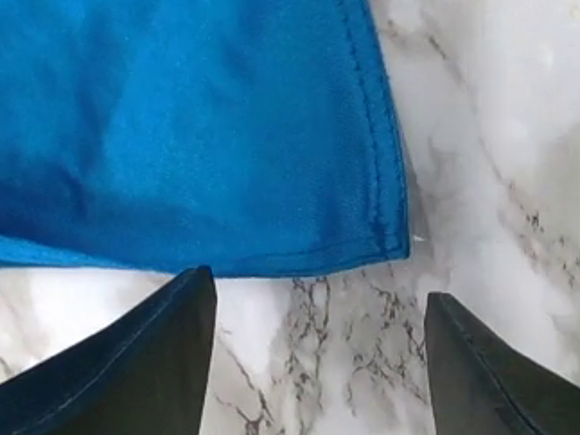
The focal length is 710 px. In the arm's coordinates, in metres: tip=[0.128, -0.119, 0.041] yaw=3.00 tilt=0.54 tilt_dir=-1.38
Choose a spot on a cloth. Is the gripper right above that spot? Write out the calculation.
Cloth: at (69, 31)
Spot straight below the gripper: (340, 253)
Offset right in the image ~ -0.064 m
Offset up in the image ~ 0.053 m
Image right, in the arm's axes = (cos(yaw), sin(yaw)) = (cos(3.00), sin(3.00)) = (-0.990, 0.141)
Image up, in the arm's axes = (-sin(yaw), cos(yaw)) = (-0.141, -0.990)
Move = offset right * image right + offset up * image up = -0.064 * (-0.990, 0.141) + 0.053 * (-0.141, -0.990) = (0.056, -0.061) m
New position = tip + move = (0.128, -0.119) + (0.056, -0.061) = (0.184, -0.180) m
Length of the move = sqrt(0.056**2 + (-0.061)**2) = 0.083 m
Lined up (within 0.02 m)? 0.083 >= 0.02, so no
